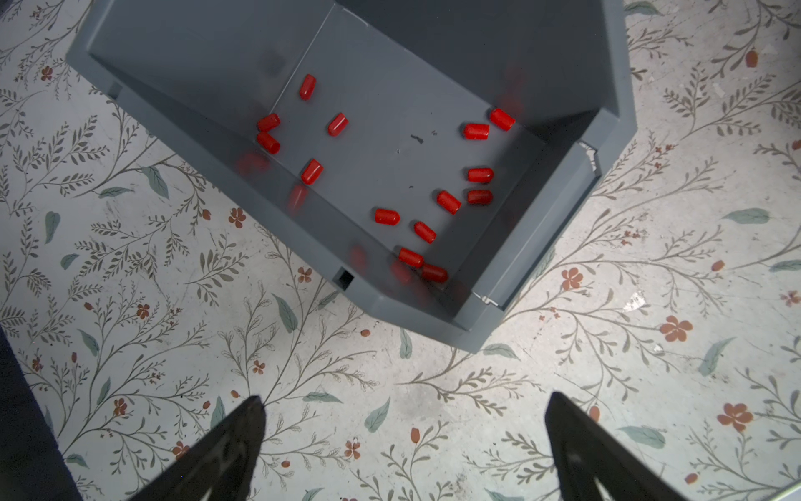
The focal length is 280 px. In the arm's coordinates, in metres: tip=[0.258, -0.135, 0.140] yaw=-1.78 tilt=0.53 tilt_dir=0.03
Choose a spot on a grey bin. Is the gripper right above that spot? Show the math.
Grey bin: at (415, 67)
Where the gripper would land: (423, 325)
Error right in the picture: about -0.004 m
Error up in the picture: about 0.190 m
Picture right, in the arm's axes = (cos(yaw), sin(yaw)) = (cos(-1.78), sin(-1.78)) = (-0.208, -0.978)
Picture up, in the arm's axes = (-sin(yaw), cos(yaw)) = (0.978, -0.208)
Move = error right * picture right + error up * picture up = -0.004 * (-0.208, -0.978) + 0.190 * (0.978, -0.208) = (0.187, -0.036) m
Target = tip + move = (0.258, -0.135) + (0.187, -0.036) = (0.445, -0.171) m
Distance to move = sqrt(0.187^2 + (-0.036)^2) = 0.190 m
Lined up (within 0.02 m)? 0.190 >= 0.02, so no
